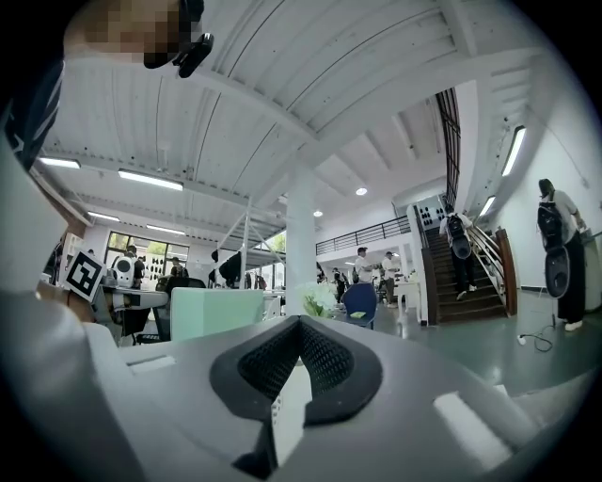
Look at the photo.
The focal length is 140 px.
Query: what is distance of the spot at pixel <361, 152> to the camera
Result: Looks like 517.6 cm.
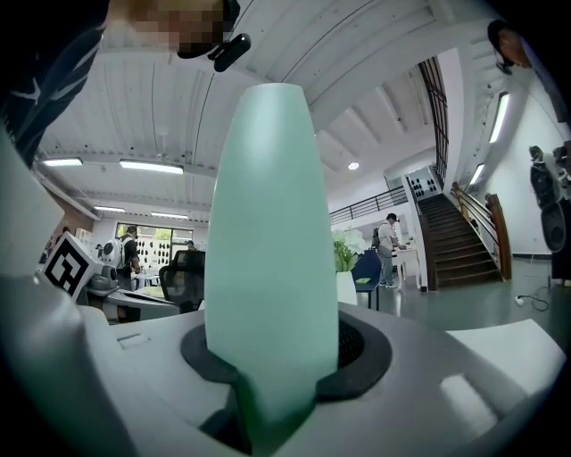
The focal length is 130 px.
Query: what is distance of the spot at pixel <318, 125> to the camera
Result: Looks like 141.6 cm.
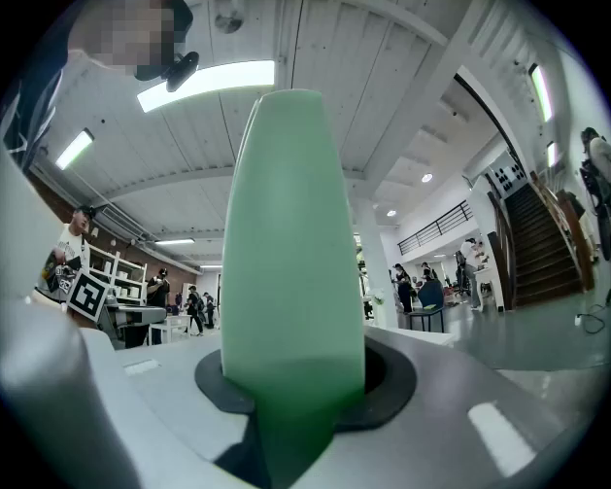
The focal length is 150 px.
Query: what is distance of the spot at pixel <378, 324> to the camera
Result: Looks like 104.6 cm.
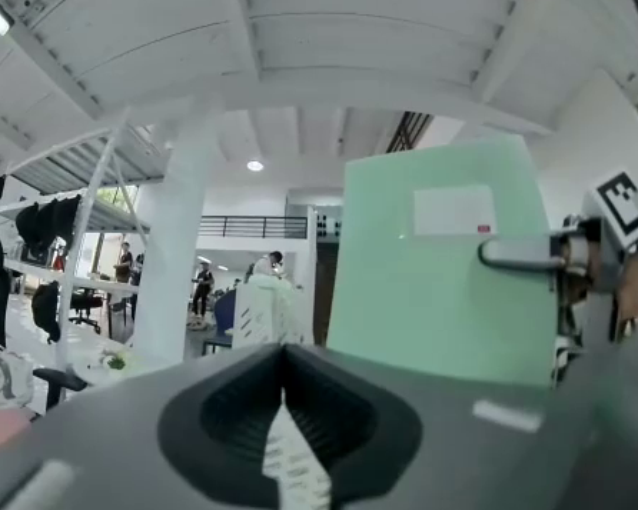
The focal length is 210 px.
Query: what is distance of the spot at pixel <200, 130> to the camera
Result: Looks like 124.6 cm.
